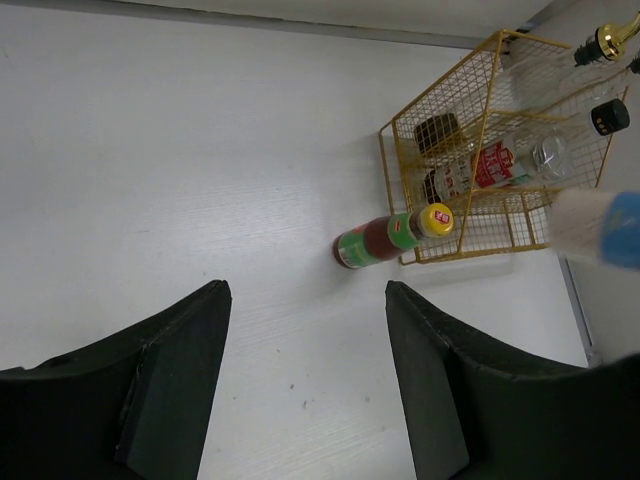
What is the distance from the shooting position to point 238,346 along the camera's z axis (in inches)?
18.20

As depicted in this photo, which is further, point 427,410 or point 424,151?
point 424,151

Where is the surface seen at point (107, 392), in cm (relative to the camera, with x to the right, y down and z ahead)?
(-3.7, 2.5, 6.6)

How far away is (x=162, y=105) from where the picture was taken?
0.477 metres

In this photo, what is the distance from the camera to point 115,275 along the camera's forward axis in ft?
1.384

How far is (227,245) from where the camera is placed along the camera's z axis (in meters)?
0.479

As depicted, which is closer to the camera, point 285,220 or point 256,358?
point 256,358

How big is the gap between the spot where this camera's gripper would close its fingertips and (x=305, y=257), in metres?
0.371

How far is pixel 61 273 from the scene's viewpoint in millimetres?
402

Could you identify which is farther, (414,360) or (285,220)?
(285,220)

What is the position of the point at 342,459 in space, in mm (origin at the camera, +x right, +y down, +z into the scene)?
(25, 269, 489)

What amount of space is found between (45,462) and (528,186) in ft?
1.715

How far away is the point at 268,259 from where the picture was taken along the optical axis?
498mm

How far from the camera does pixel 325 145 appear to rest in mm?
565

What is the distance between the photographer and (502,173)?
0.463m

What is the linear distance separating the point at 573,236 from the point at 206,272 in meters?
0.369

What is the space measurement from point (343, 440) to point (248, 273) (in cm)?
24.4

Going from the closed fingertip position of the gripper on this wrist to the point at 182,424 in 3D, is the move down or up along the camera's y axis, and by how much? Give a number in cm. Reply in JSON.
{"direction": "down", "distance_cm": 3.0}

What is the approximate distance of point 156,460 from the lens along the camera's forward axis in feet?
0.279

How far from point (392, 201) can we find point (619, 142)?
468 millimetres

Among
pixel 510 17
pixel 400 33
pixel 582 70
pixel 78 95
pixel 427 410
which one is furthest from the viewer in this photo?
pixel 510 17

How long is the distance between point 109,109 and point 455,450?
50.5cm

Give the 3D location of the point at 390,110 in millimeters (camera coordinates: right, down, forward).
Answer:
(109, -218, 629)

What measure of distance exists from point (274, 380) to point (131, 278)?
0.203 m

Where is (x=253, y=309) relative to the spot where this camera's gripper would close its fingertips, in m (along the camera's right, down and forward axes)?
(-0.079, 0.061, 0.328)

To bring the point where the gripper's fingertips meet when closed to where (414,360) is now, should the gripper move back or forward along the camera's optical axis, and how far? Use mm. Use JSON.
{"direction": "back", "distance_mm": 45}

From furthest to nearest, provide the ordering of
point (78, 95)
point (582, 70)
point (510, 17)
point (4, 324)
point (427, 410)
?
point (510, 17) > point (78, 95) > point (582, 70) > point (4, 324) > point (427, 410)
